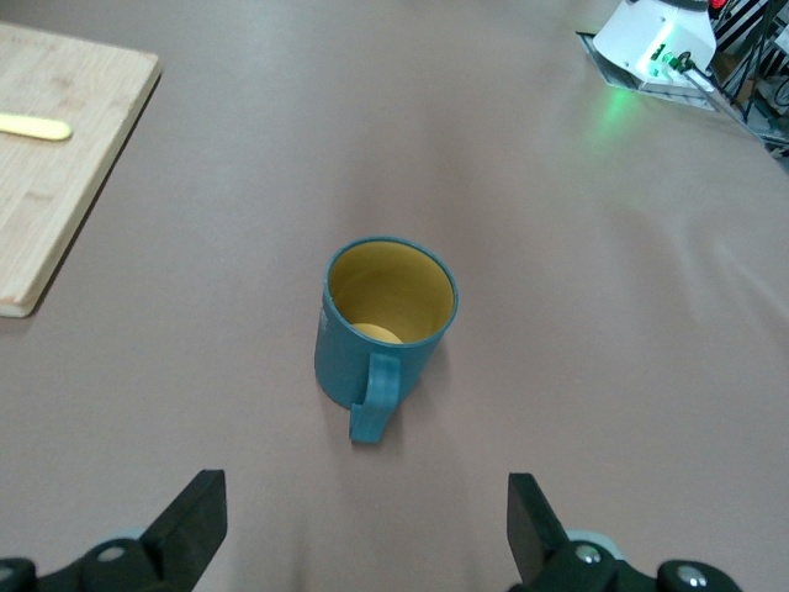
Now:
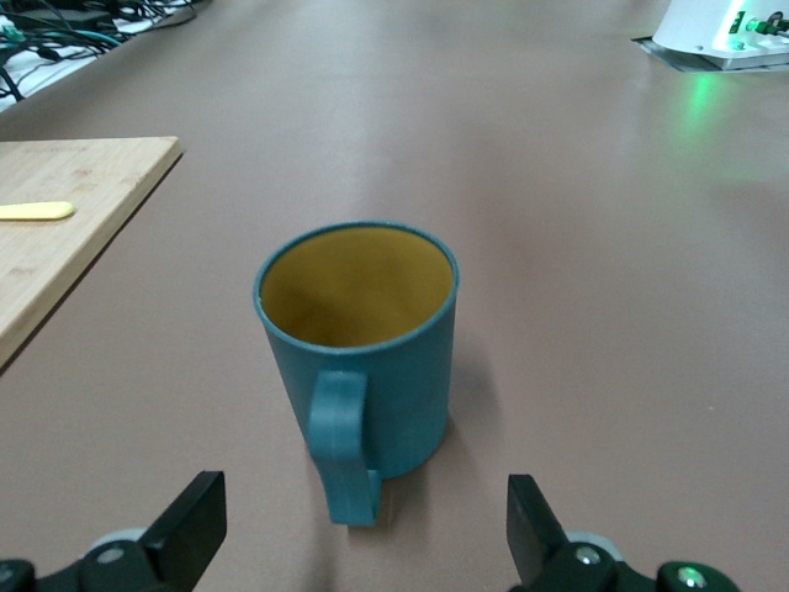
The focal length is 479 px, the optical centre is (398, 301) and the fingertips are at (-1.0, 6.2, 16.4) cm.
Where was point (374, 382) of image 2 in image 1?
[400, 361]
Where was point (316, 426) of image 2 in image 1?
[373, 387]
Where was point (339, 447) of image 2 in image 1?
[384, 401]
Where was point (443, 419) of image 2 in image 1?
[417, 377]
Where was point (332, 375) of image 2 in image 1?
[379, 356]
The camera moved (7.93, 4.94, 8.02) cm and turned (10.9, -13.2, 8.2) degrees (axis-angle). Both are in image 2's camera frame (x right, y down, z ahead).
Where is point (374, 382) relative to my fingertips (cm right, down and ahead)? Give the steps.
In image 1: (400, 361)
Lens distortion: small
Corrected for the turn = (400, 361) rotated by (-10.9, 13.2, -8.2) degrees = (531, 451)
Disparity in x = 531 - 374 = 157 px
Pixels from centre = 531 - 398 = 133 px
Depth = (focal length * move right - pixels from centre * move ahead) / disparity = (479 * 7.93 - 133 * 8.02) / 157 = (3798.47 - 1066.66) / 157 = 2731.81 / 157 = 17.4 cm
Right of the camera = (x - centre x) * depth / focal length = (374 - 398) * 17.4 / 479 = -0.9 cm
Down from the camera = (y - centre y) * depth / focal length = (382 - 301) * 17.4 / 479 = 2.9 cm
Offset = (right, down, depth) - fingertips = (-0.9, 2.9, 17.4) - (-1.0, 6.2, 16.4) = (0.1, -3.3, 1.0) cm
Between the fingers? no
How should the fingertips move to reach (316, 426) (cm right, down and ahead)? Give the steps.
In image 1: (373, 387)
Lens distortion: small
Corrected for the turn = (373, 387) rotated by (-10.9, 13.2, -8.2) degrees = (506, 483)
Disparity in x = 506 - 316 = 190 px
Pixels from centre = 506 - 398 = 108 px
Depth = (focal length * move right - pixels from centre * move ahead) / disparity = (479 * 7.93 - 108 * 8.02) / 190 = (3798.47 - 866.16) / 190 = 2932.31 / 190 = 15.4 cm
Right of the camera = (x - centre x) * depth / focal length = (316 - 398) * 15.4 / 479 = -2.6 cm
Down from the camera = (y - centre y) * depth / focal length = (426 - 301) * 15.4 / 479 = 4.0 cm
Offset = (right, down, depth) - fingertips = (-2.6, 4.0, 15.4) - (-1.0, 6.2, 16.4) = (-1.6, -2.2, -1.0) cm
Between the fingers? no
